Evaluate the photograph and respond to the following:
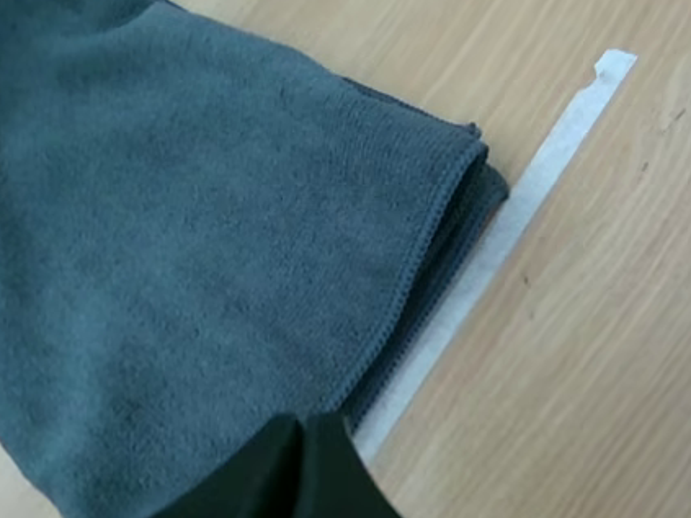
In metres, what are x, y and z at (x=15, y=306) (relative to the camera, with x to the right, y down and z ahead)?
(-0.139, 0.020, 0.274)

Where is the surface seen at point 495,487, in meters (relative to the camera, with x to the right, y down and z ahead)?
(0.047, 0.072, 0.195)

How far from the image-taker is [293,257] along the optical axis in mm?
241

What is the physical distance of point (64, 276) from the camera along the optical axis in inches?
10.71

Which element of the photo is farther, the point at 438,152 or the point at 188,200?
the point at 188,200

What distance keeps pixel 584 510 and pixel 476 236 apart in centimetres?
9.7

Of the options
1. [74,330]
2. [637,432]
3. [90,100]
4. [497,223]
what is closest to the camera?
[637,432]

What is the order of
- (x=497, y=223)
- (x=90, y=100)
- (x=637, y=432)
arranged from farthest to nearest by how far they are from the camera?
(x=90, y=100) > (x=497, y=223) > (x=637, y=432)

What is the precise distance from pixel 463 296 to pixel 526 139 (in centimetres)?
6.4

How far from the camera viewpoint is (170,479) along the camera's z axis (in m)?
0.225

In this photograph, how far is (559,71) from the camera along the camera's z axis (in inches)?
9.37

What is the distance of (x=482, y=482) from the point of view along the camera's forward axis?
7.76 inches

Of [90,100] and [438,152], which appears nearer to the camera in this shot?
[438,152]

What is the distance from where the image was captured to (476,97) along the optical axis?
24.6 centimetres

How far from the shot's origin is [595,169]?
220 millimetres

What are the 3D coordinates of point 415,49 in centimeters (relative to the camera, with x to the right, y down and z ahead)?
(2.9, -8.7, 26.4)

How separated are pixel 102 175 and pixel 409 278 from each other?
150 mm

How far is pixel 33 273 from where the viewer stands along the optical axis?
0.911 feet

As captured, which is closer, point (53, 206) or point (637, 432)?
point (637, 432)

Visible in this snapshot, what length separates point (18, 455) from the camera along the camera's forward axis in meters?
0.249

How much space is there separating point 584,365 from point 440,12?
0.519 feet

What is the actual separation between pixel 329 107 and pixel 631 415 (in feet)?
0.513

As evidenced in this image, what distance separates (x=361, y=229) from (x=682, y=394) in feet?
0.393
